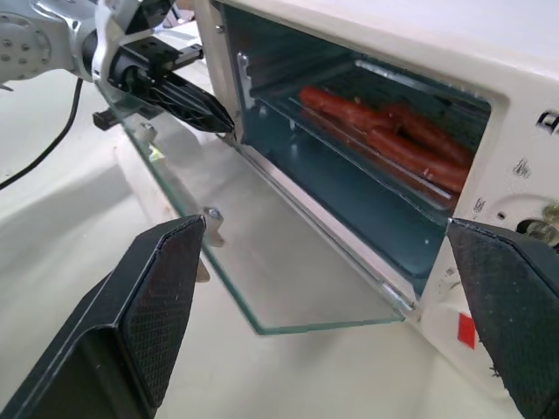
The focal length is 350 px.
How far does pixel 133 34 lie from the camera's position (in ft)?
0.909

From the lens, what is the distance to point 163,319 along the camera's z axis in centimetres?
7.2

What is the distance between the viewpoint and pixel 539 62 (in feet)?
0.364

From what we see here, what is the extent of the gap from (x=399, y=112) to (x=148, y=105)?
0.215 m

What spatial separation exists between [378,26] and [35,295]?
1.103ft

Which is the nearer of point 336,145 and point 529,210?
point 529,210

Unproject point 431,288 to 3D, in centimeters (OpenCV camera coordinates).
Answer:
(8.7, 4.4, 19.1)

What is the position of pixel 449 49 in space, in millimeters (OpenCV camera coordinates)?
(65, -59, 127)

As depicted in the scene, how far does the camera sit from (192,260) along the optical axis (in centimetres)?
9.2

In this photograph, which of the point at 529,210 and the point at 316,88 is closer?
the point at 529,210

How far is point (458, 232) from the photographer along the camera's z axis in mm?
99

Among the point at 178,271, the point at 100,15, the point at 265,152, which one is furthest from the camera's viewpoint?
the point at 265,152

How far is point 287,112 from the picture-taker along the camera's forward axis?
1.047ft

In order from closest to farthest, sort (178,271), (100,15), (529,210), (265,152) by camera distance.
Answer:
(178,271) → (529,210) → (100,15) → (265,152)

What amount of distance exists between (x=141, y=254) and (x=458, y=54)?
12.6 centimetres

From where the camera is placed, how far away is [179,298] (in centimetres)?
8.1

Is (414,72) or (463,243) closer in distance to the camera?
(463,243)

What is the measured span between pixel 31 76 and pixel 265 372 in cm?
30.1

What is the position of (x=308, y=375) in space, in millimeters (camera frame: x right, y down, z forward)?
(23, 112, 231)

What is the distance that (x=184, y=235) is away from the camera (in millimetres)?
87

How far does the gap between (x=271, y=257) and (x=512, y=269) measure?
234 millimetres

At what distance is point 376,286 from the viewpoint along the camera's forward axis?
240 millimetres

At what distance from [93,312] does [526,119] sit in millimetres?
136
